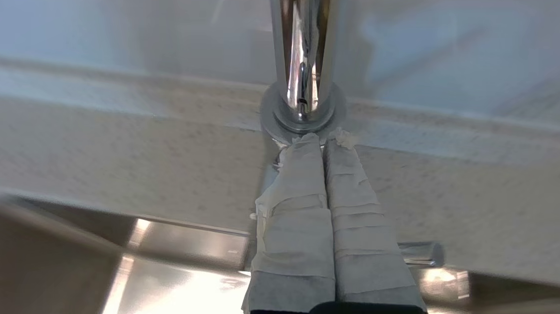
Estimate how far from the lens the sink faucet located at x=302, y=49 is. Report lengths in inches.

4.4 in

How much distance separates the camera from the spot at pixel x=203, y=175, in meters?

0.280 m

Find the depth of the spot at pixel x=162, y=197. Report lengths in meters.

0.272 m

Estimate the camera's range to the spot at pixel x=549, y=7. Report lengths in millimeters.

154 mm

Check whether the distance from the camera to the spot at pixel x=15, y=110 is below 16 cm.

no

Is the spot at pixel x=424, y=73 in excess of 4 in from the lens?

yes

